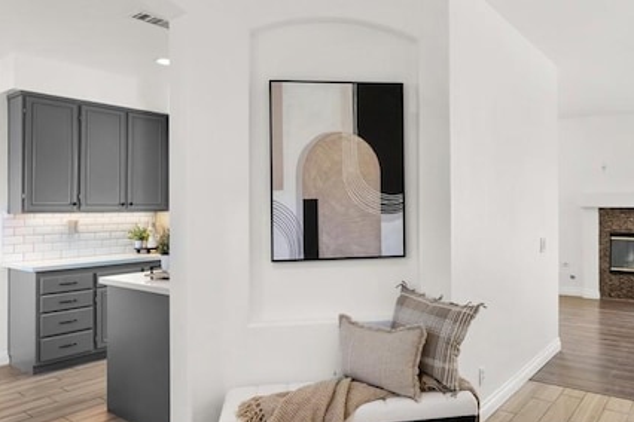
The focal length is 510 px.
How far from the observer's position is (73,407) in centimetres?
368

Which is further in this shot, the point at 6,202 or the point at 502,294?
the point at 6,202

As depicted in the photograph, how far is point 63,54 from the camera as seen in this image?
465 cm

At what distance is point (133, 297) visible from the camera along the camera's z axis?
3.27 metres

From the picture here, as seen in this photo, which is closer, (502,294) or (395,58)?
(395,58)

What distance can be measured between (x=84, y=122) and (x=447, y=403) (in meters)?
4.22

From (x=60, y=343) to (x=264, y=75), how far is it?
319 centimetres

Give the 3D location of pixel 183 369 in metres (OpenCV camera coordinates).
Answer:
(-0.64, 0.78, 2.61)

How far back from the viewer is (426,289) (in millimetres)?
2765

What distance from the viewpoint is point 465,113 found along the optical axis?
2.98m

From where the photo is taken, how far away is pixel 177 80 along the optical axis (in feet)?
8.58

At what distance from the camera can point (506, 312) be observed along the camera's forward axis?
3485 mm

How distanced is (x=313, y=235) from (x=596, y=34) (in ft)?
9.35

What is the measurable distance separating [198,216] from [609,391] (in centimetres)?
311

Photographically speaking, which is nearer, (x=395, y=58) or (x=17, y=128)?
(x=395, y=58)

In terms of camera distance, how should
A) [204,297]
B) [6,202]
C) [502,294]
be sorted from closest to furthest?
1. [204,297]
2. [502,294]
3. [6,202]

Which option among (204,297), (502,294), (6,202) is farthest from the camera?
(6,202)

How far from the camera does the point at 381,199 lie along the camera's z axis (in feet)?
9.11

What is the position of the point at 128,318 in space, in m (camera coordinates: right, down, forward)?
(-1.15, 0.67, 3.32)

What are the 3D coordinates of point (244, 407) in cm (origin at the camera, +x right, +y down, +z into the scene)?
(-31, 88, 232)

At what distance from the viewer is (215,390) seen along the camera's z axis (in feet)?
8.70

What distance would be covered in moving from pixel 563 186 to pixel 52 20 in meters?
6.73

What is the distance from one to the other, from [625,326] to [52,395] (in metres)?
5.52
